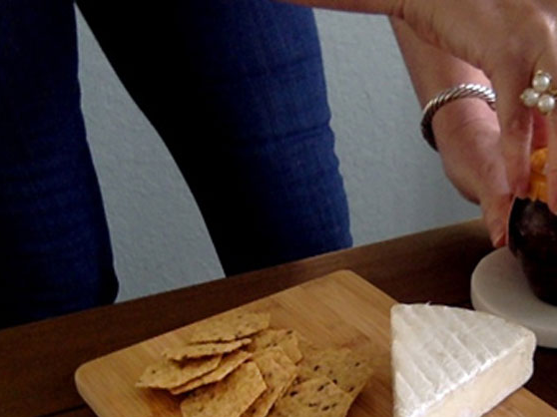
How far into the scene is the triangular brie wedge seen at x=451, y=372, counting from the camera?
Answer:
Somewhere near 0.757m.
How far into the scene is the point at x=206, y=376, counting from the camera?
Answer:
Somewhere near 0.773m.
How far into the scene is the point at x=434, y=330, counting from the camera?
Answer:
Somewhere near 0.795m.
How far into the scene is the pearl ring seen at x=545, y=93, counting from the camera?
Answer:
Somewhere near 0.782m.
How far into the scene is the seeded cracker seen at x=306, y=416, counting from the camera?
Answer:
Somewhere near 0.754m.
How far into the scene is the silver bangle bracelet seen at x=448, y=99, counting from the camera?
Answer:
Somewhere near 0.936m.
